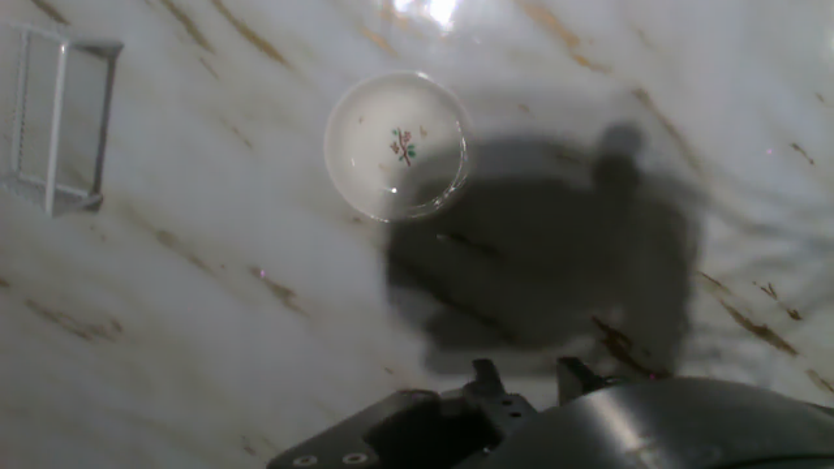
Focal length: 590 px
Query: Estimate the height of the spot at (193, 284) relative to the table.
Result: Approximately 0.0 cm.
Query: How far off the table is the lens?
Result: Approximately 40.6 cm.
